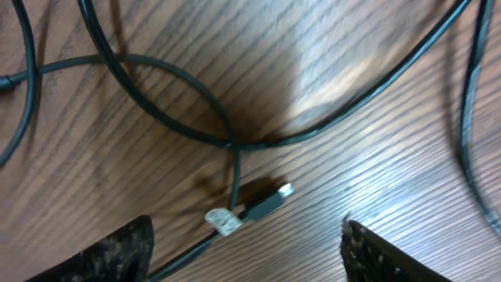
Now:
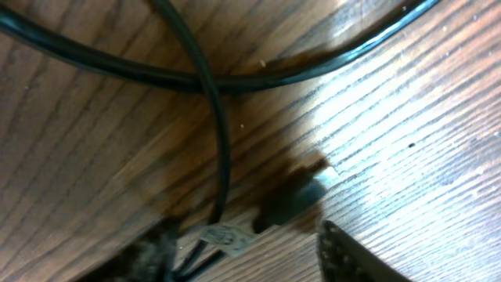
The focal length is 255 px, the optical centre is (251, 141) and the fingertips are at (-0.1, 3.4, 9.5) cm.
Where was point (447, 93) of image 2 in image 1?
[366, 158]
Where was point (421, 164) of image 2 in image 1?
[354, 201]
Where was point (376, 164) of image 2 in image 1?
[325, 199]
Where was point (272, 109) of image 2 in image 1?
[265, 159]
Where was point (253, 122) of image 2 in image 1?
[254, 166]
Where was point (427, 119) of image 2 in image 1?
[355, 173]
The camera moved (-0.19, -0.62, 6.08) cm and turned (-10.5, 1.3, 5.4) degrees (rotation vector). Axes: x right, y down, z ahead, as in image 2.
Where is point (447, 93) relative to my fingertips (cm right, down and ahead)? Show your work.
Match in image 1: (366, 158)
Lens distortion: small
With the camera's turn undone = (366, 158) rotated by (10.5, -1.3, -5.4) degrees = (359, 101)
Disparity in x = 359 - 447 = -88 px
Pixels from centre = 359 - 251 = 108 px
Depth = (focal length * move right - pixels from centre * move ahead) / disparity = (255 * (-0.19) - 108 * 6.08) / (-88) = (-48.45 - 656.64) / (-88) = -705.09 / (-88) = 8.0 cm
Right of the camera = (x - centre x) * depth / focal length = (447 - 251) * 8.0 / 255 = 6.1 cm
Down from the camera = (y - centre y) * depth / focal length = (93 - 141) * 8.0 / 255 = -1.5 cm
Offset = (right, down, depth) - fingertips = (6.1, -1.5, 8.0) - (-0.1, 3.4, 9.5) = (6.2, -4.9, -1.5) cm
Would the fingertips close on that exact spot? no
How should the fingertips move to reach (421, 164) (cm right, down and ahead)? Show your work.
Match in image 1: (354, 201)
Lens distortion: small
With the camera's turn undone = (354, 201) rotated by (10.5, -1.3, -5.4) degrees = (348, 144)
Disparity in x = 348 - 421 = -73 px
Pixels from centre = 348 - 251 = 97 px
Depth = (focal length * move right - pixels from centre * move ahead) / disparity = (255 * (-0.19) - 97 * 6.08) / (-73) = (-48.45 - 589.76) / (-73) = -638.21 / (-73) = 8.7 cm
Right of the camera = (x - centre x) * depth / focal length = (421 - 251) * 8.7 / 255 = 5.8 cm
Down from the camera = (y - centre y) * depth / focal length = (164 - 141) * 8.7 / 255 = 0.8 cm
Offset = (right, down, depth) - fingertips = (5.8, 0.8, 8.7) - (-0.1, 3.4, 9.5) = (5.9, -2.6, -0.8) cm
Would the fingertips close on that exact spot? no
